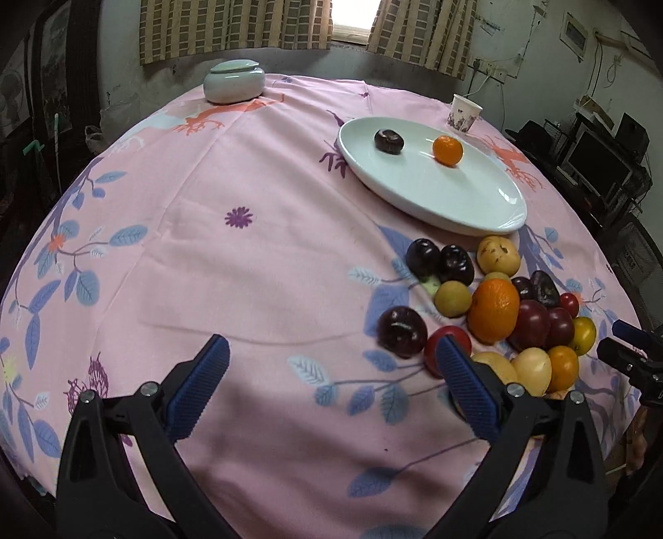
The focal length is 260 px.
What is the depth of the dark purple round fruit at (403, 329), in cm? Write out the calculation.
True span ≈ 2.8 cm
Edge pixels: (391, 351), (414, 310)
Apparent span = √((414 - 391)² + (351 - 310)²) = 47 px
Depth = focal length × true span / apparent span = 260 × 2.8 / 47 = 15.5 cm
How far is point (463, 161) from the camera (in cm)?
33.8
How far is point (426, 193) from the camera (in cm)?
26.6
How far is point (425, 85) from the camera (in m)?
0.956
